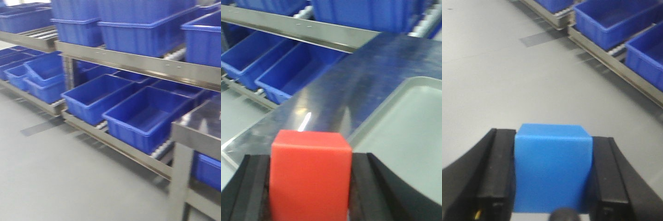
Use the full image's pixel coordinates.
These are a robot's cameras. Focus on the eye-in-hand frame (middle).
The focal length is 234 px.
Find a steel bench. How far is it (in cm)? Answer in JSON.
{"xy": [346, 99], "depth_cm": 45.0}
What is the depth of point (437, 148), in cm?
33.6
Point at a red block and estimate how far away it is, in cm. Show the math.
Position in the image: (310, 187)
Edge pixels: (269, 175), (350, 180)
Span in pixels = √((350 - 269)² + (180 - 175)²) = 81 px
True span ≈ 3.4 cm
Depth = focal length · true span / span in pixels = 234 · 3.4 / 81 = 9.8 cm
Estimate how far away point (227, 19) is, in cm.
118.9
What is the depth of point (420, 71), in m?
0.470
